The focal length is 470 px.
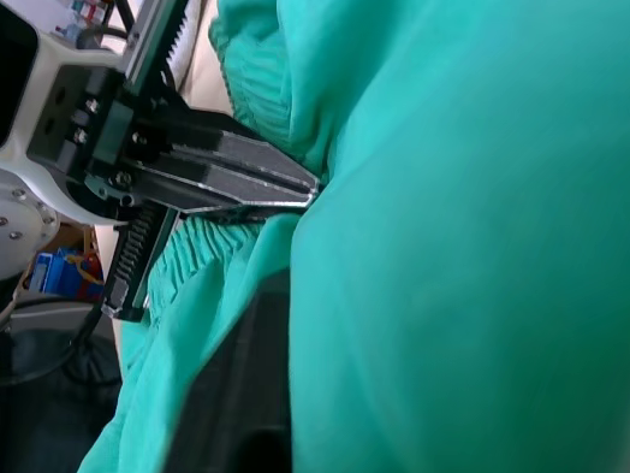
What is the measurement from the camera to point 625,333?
0.07 metres

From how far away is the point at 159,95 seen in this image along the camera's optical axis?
0.15 meters

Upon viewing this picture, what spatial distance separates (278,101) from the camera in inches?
4.60

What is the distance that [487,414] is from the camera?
68mm

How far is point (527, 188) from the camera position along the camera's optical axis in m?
0.08

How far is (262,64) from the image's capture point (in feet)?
0.41

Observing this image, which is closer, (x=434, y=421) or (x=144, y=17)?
(x=434, y=421)

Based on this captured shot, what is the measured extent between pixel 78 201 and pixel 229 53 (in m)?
0.07

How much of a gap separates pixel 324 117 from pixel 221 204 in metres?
0.04

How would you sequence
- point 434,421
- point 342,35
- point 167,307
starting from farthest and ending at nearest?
point 167,307 → point 342,35 → point 434,421

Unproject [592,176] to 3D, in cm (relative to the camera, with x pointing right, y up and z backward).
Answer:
(4.7, 1.0, -7.9)

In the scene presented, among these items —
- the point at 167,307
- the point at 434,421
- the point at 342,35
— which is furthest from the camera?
the point at 167,307

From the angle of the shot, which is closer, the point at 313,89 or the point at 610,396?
the point at 610,396

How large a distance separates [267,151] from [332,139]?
0.02 meters

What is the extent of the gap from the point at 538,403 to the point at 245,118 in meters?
0.10

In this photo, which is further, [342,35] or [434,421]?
[342,35]

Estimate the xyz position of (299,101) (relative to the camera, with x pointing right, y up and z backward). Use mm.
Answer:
(-3, 28, -100)

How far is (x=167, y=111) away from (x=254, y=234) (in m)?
0.05

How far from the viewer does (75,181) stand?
0.469 ft

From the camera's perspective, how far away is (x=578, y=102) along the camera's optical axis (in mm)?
83

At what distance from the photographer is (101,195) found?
0.15 metres

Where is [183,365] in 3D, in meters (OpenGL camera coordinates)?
(-0.029, -0.029, -0.107)

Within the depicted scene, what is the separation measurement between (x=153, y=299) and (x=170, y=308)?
4.2 cm
